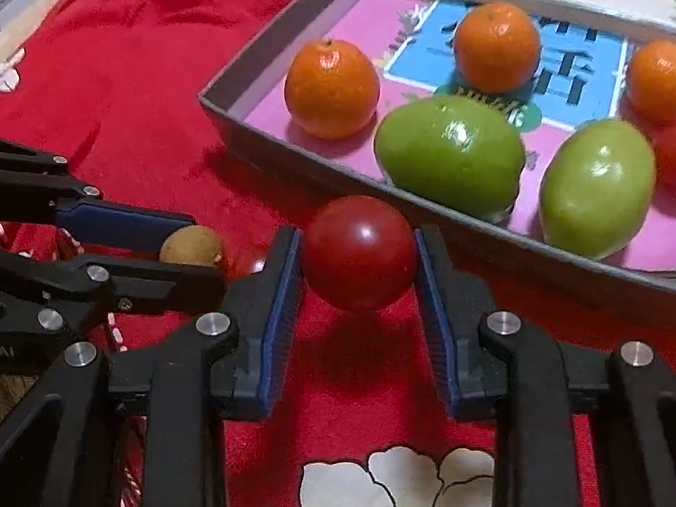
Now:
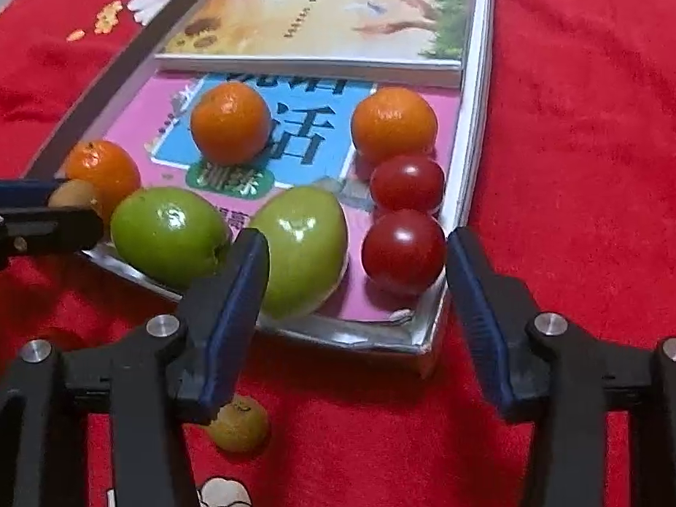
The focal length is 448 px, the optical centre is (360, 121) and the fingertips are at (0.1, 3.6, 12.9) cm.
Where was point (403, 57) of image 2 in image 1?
[656, 18]
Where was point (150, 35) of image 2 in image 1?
out of view
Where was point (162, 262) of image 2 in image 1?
[453, 181]
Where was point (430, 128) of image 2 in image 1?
out of view
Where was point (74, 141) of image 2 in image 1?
[285, 44]
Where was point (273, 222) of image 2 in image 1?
[589, 157]
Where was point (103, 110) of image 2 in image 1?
[315, 18]
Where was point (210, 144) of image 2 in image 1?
[477, 66]
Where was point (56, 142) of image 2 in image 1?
[267, 40]
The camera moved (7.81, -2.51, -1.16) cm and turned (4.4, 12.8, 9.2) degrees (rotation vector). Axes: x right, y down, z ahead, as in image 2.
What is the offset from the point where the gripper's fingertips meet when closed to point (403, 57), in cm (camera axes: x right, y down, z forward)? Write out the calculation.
Same point in image 1: (656, 18)
Lens distortion: too large to triangulate
Depth by eye ≈ 24.3 cm
Right of the camera = (x - centre x) × depth / focal length = (403 - 360) × 24.3 / 448 = 2.3 cm
Down from the camera = (y - centre y) × depth / focal length = (57 - 121) × 24.3 / 448 = -3.5 cm
From the fingertips = (right, down, depth) - fingertips = (2.3, -3.5, 24.3) - (0.1, 3.6, 12.9) = (2.2, -7.1, 11.4) cm
Would the fingertips close on that exact spot? no
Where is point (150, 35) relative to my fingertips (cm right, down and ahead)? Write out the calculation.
Same point in image 1: out of view, so can't triangulate
Depth by eye ≈ 29.1 cm
Right of the camera ≈ -15.0 cm
Down from the camera ≈ -6.2 cm
From the fingertips = (right, down, depth) - fingertips = (-15.0, -6.2, 29.1) - (0.1, 3.6, 12.9) = (-15.1, -9.8, 16.2) cm
Would the fingertips close on that exact spot? no
